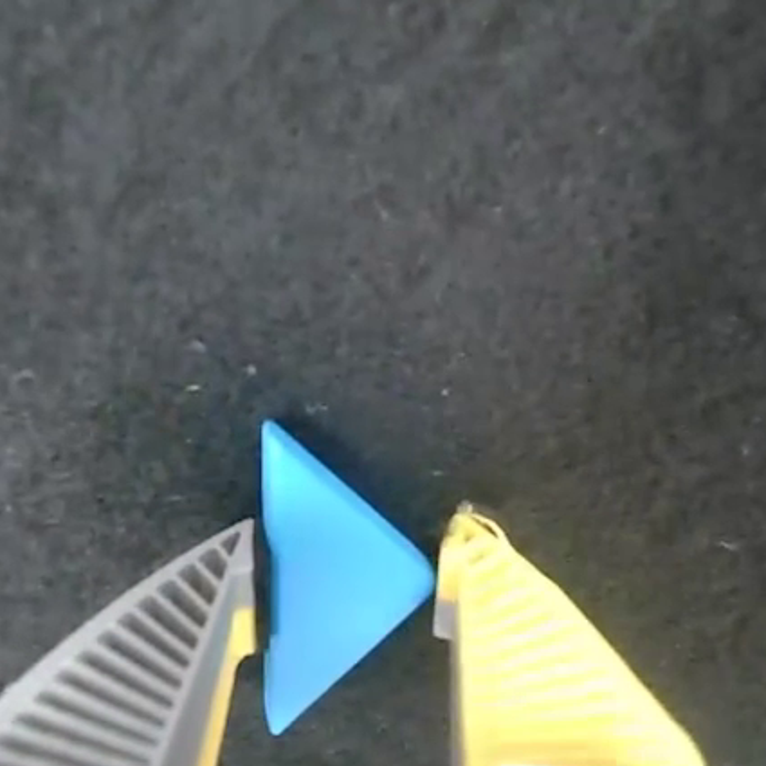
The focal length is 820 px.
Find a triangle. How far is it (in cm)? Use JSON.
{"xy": [332, 574], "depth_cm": 10.9}
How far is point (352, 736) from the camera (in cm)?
13.4
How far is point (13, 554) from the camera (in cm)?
11.6
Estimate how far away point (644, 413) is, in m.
0.109
